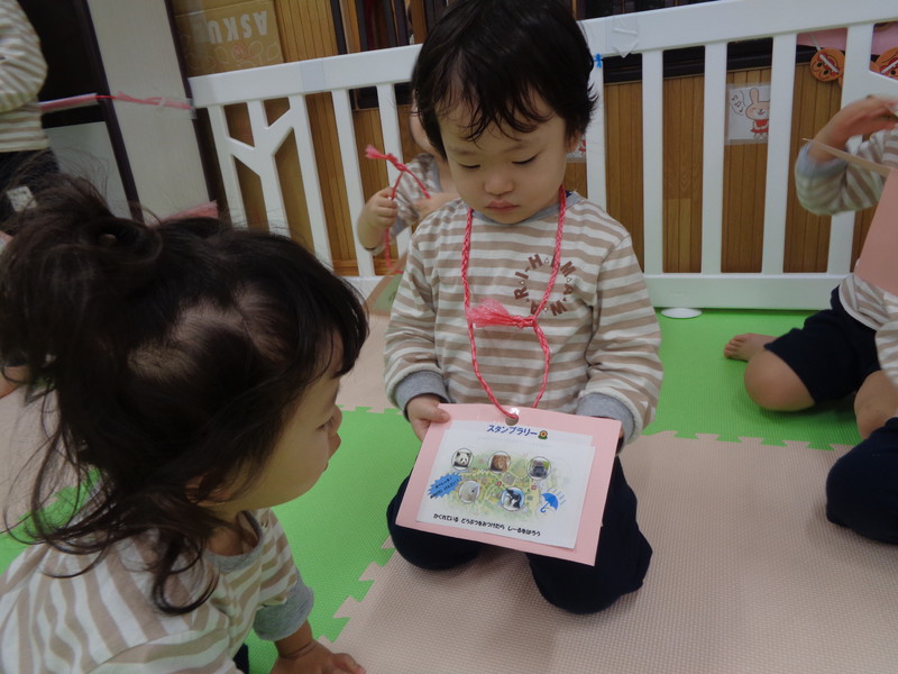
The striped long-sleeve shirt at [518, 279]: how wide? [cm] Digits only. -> 28.2
